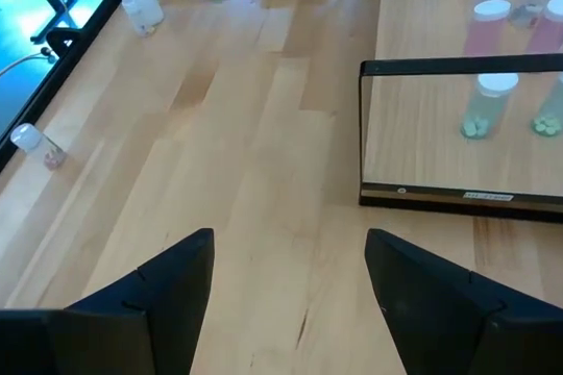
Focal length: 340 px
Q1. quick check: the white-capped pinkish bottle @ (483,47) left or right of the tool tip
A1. right

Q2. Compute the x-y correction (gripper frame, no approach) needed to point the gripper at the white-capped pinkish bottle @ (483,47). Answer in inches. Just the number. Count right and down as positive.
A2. [8.0, -3.0]

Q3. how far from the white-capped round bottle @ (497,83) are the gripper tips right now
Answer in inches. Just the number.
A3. 9.7

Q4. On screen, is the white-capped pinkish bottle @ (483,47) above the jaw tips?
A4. yes

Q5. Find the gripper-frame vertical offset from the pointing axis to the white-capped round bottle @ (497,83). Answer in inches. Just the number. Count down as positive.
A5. -1.8

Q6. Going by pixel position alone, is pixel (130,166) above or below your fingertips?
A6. above

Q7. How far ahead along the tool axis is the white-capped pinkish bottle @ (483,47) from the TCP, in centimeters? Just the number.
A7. 25.0

